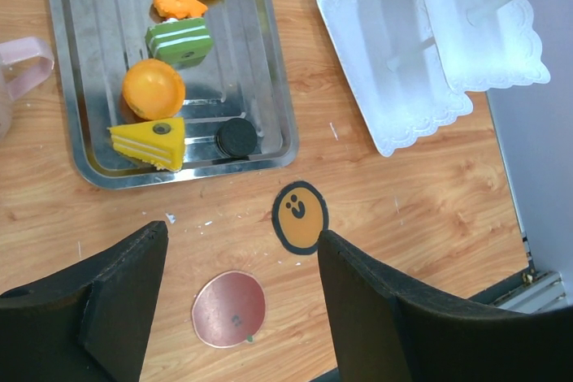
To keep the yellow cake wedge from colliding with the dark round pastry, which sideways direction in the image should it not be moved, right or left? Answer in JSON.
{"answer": "right"}
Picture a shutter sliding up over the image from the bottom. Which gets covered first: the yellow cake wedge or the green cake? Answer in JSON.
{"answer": "the yellow cake wedge"}
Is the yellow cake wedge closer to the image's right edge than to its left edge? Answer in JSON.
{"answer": "no"}
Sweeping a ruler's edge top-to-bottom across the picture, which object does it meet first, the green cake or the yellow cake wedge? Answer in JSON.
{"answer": "the green cake"}
